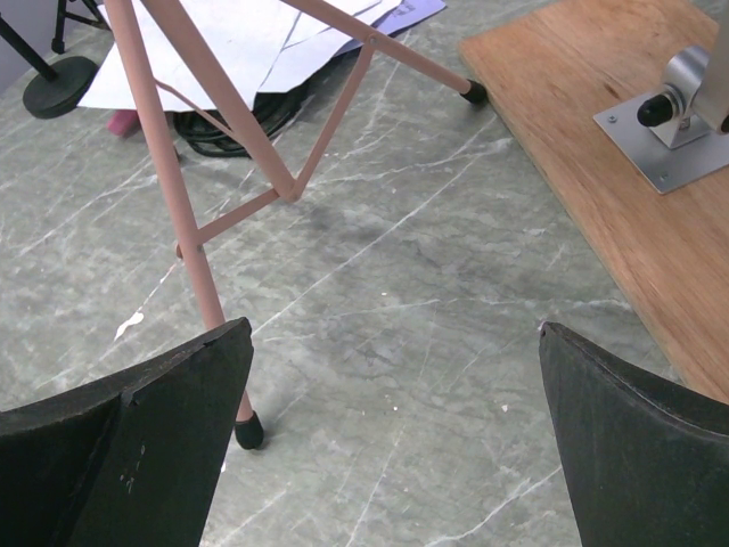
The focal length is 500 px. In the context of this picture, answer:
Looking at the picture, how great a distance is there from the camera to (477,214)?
0.423 m

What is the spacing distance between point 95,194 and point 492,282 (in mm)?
466

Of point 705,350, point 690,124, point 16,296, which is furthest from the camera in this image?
point 16,296

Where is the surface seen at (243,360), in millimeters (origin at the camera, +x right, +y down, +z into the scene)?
(-35, 25, 147)

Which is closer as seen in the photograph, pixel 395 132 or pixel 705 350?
pixel 705 350

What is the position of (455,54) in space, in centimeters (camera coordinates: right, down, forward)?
(10.0, -24.1, 53.3)

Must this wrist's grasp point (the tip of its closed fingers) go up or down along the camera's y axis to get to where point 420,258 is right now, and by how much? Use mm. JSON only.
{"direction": "up", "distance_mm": 31}

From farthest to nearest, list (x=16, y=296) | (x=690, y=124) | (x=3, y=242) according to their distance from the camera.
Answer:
(x=3, y=242)
(x=16, y=296)
(x=690, y=124)

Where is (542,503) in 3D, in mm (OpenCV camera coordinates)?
(113, 146, 304)

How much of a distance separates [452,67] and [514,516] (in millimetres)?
435

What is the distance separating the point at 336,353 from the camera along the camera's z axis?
399mm

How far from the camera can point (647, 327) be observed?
0.331 m

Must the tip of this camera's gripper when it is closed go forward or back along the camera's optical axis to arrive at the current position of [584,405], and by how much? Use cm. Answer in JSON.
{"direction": "back", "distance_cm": 4.4}

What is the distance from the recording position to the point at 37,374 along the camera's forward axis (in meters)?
0.484

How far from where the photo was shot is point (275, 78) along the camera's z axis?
55.1 centimetres

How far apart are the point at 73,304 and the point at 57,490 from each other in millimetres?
503

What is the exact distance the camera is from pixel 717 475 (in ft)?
0.191

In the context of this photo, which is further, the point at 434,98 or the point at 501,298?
the point at 434,98

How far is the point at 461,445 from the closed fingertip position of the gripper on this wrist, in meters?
0.220

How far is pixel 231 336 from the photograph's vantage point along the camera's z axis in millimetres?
137

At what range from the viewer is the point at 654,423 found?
7.4cm

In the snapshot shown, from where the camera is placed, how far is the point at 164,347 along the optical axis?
17.90 inches

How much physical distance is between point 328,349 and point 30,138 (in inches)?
21.87

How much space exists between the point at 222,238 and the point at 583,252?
0.335 meters

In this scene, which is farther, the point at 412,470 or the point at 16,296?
the point at 16,296

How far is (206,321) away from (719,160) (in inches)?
15.82

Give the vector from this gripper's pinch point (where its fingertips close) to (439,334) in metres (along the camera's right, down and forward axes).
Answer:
(0.050, 0.029, 0.232)
